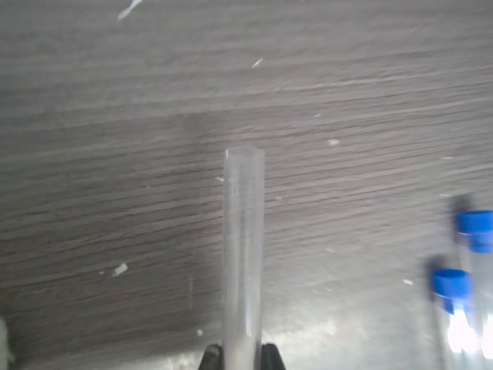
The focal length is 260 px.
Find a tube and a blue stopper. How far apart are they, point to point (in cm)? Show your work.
Tube: pixel (453, 283), depth ≈ 13.3 cm
Blue stopper: pixel (479, 224), depth ≈ 13.6 cm
Gap in the image plane ≈ 3.3 cm
Depth gap = 13.6 − 13.3 = 0.3 cm
Straight-line distance = √(gap in the image plane² + depth gap²) = √(3.3² + 0.3²) = 3.3 cm
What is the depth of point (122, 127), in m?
0.117
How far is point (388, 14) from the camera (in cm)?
13.6
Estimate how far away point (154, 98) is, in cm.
11.9
